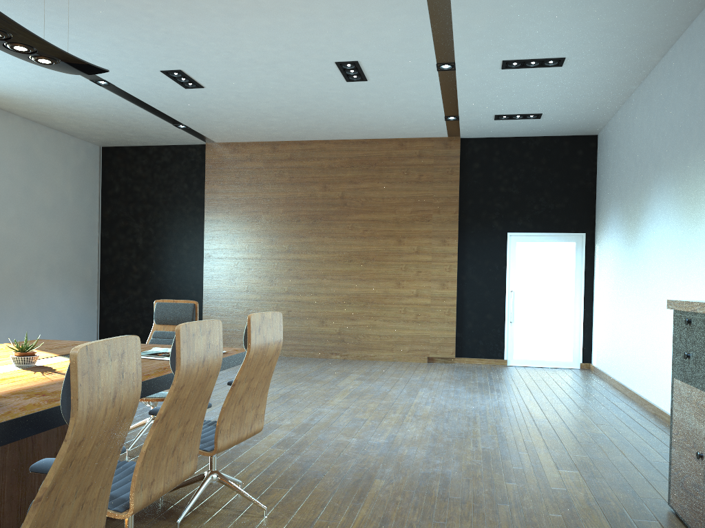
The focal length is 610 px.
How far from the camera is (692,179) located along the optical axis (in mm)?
5404

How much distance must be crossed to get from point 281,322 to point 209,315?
7583 millimetres

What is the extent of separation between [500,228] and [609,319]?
2.32 m

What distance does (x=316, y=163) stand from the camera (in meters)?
10.4

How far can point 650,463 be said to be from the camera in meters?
4.53

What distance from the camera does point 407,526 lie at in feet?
10.6

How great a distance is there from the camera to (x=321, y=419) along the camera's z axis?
5.76 m

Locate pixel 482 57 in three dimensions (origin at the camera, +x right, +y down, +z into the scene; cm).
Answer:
(137, -249, 646)

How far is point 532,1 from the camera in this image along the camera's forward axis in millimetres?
5160

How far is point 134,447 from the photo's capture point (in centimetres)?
466

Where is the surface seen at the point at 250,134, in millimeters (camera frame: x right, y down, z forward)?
(-1676, -2607, 10065)

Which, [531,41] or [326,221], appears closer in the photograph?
[531,41]

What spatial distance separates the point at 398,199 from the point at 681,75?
496cm

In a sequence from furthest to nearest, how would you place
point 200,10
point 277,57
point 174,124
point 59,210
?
point 59,210, point 174,124, point 277,57, point 200,10

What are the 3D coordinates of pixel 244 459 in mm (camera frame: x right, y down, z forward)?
(-783, 1211, 4403)

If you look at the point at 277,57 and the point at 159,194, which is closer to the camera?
the point at 277,57

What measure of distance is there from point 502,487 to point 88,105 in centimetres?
767

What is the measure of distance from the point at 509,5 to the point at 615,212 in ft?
13.2

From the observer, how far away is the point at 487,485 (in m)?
3.94

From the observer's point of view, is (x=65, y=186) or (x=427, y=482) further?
(x=65, y=186)

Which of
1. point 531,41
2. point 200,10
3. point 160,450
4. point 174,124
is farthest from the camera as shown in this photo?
point 174,124

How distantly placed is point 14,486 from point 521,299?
821 cm

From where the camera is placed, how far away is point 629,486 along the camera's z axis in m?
3.99
